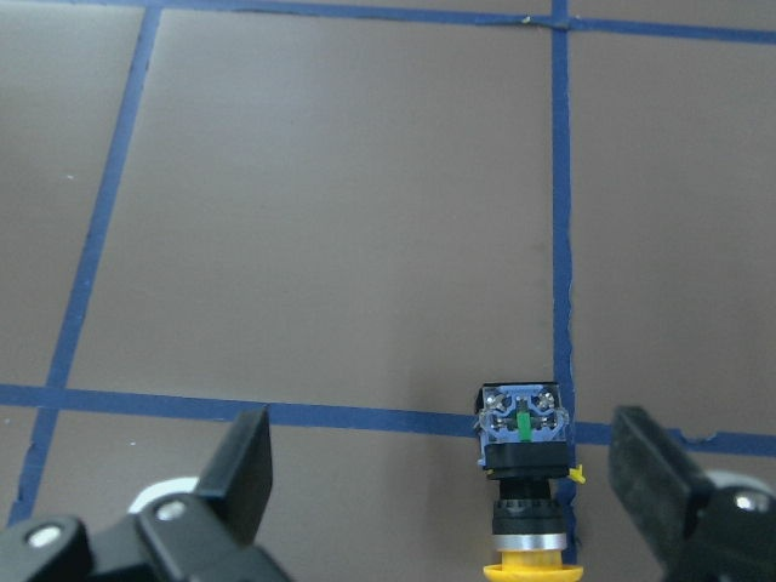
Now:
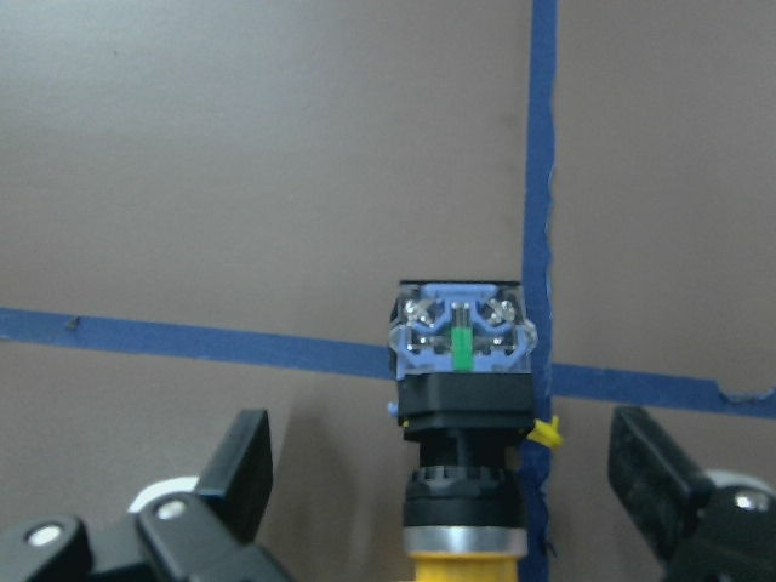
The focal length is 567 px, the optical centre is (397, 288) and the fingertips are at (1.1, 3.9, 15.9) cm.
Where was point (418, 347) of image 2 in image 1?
[498, 426]
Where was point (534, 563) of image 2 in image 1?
[569, 551]
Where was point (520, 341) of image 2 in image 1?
[559, 420]
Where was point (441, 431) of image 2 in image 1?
[514, 478]
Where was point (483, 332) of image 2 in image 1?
[535, 415]
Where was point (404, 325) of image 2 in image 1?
[487, 412]
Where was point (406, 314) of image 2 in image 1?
[488, 405]
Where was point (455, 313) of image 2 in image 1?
[518, 403]
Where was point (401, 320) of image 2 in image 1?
[486, 409]
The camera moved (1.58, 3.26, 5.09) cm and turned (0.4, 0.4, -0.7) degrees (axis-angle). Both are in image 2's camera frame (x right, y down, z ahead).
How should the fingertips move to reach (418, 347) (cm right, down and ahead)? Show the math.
In image 1: (498, 426)
Lens distortion: small
Corrected for the turn = (498, 426) rotated by (-0.4, -0.4, 0.7) degrees = (492, 431)
Shift in y = 431 - 347 = 84 px
Pixels from centre = 431 - 288 = 143 px
Depth = (focal length * move down - pixels from centre * move ahead) / shift = (567 * 3.26 - 143 * 5.09) / 84 = (1848.42 - 727.87) / 84 = 1120.55 / 84 = 13.3 cm
Right of the camera = (x - centre x) * depth / focal length = (418 - 397) * 13.3 / 567 = 0.5 cm
Down from the camera = (y - centre y) * depth / focal length = (347 - 288) * 13.3 / 567 = 1.4 cm
Offset = (right, down, depth) - fingertips = (0.5, 1.4, 13.3) - (1.1, 3.9, 15.9) = (-0.6, -2.5, -2.6) cm
Between the fingers? no
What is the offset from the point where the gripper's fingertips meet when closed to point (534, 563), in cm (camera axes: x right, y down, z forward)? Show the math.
In image 1: (569, 551)
Lens distortion: too large to triangulate
Estimated depth: about 15.0 cm
Right of the camera = (x - centre x) * depth / focal length = (534 - 397) * 15.0 / 567 = 3.6 cm
Down from the camera = (y - centre y) * depth / focal length = (563 - 288) * 15.0 / 567 = 7.3 cm
Offset = (right, down, depth) - fingertips = (3.6, 7.3, 15.0) - (1.1, 3.9, 15.9) = (2.5, 3.4, -0.9) cm
Between the fingers? no
